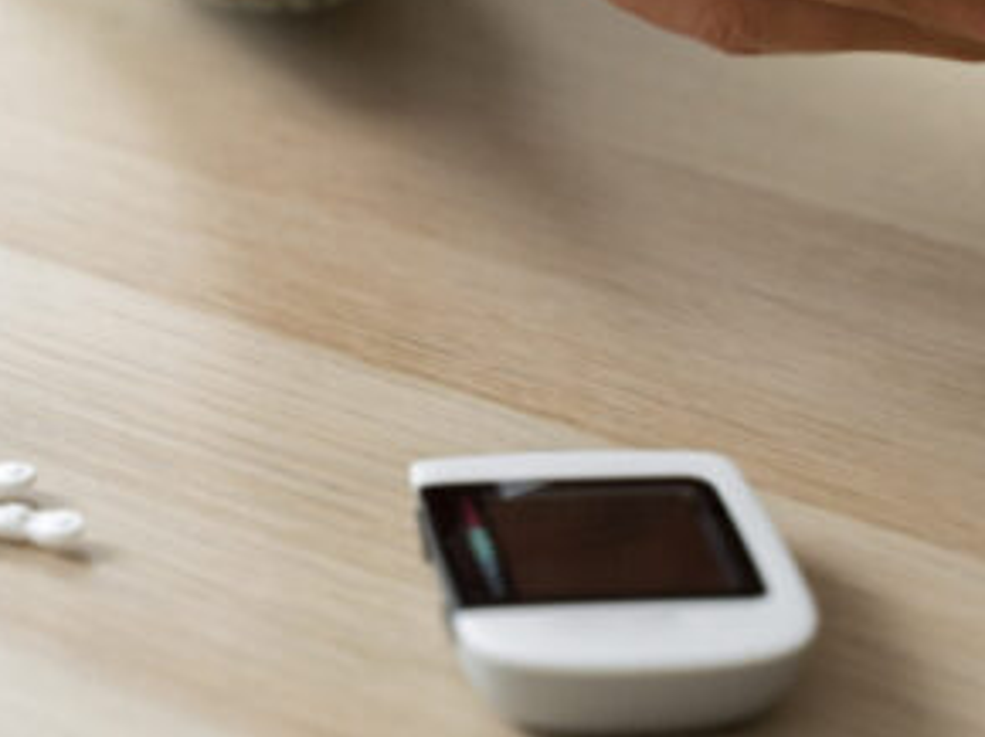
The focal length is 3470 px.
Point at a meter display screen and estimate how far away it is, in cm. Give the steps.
Position in the image: (585, 541)
Edge pixels: (433, 538), (748, 551)
Apparent size = √((748 - 433)² + (551 - 538)²) = 315 px
Actual size ≈ 4.5 cm
Depth = focal length × actual size / apparent size = 3470 × 4.5 / 315 = 49.6 cm
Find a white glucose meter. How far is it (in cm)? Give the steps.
Position in the image: (613, 589)
Edge pixels: (422, 531), (806, 643)
Apparent size = √((806 - 422)² + (643 - 531)²) = 400 px
Actual size ≈ 5.6 cm
Depth = focal length × actual size / apparent size = 3470 × 5.6 / 400 = 48.6 cm
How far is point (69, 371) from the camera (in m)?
0.553
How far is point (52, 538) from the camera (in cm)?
51.1
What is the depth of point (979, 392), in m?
0.559
